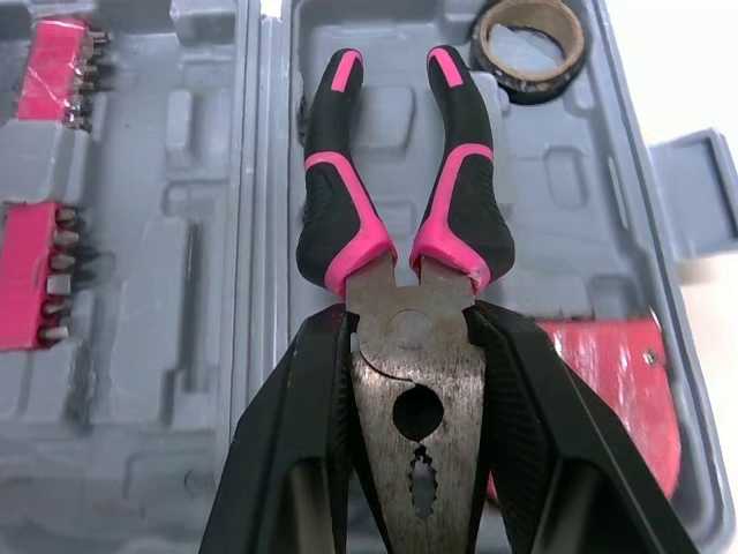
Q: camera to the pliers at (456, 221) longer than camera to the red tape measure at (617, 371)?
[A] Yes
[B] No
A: B
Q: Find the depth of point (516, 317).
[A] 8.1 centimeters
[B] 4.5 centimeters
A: A
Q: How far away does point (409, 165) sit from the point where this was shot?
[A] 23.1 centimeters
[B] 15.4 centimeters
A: B
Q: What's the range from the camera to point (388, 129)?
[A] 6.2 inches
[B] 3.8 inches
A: A
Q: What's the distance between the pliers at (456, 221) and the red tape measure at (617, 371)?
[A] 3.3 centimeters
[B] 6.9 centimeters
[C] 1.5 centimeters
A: B
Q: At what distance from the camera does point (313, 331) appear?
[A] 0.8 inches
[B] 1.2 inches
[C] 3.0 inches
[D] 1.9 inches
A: C
